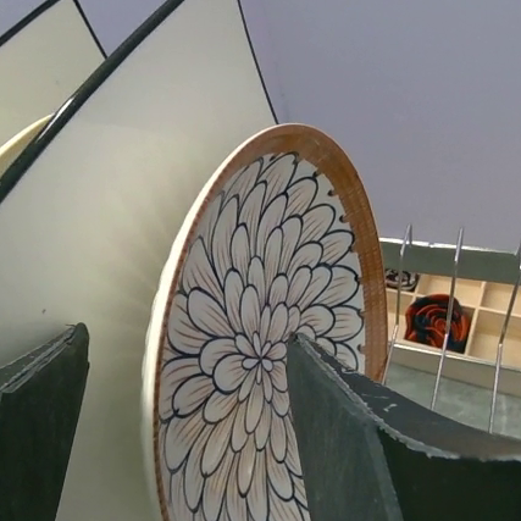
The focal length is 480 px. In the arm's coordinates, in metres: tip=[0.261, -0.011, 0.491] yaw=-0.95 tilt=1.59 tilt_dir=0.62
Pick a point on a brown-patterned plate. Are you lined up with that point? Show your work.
Brown-patterned plate: pixel (276, 255)
Spot straight below the gripper: (237, 442)
Error right in the picture: about 0.028 m
Error up in the picture: about 0.080 m
Picture right, in the arm's axes = (cos(yaw), sin(yaw)) = (cos(-0.95), sin(-0.95)) = (0.582, -0.813)
Picture up, in the arm's axes = (-sin(yaw), cos(yaw)) = (0.813, 0.582)
Move = error right * picture right + error up * picture up = 0.028 * (0.582, -0.813) + 0.080 * (0.813, 0.582) = (0.081, 0.024) m
Target = tip + move = (0.261, -0.011) + (0.081, 0.024) = (0.342, 0.013) m
Length of the move = sqrt(0.081^2 + 0.024^2) = 0.084 m
Lined up (within 0.02 m)? 0.084 >= 0.02, so no
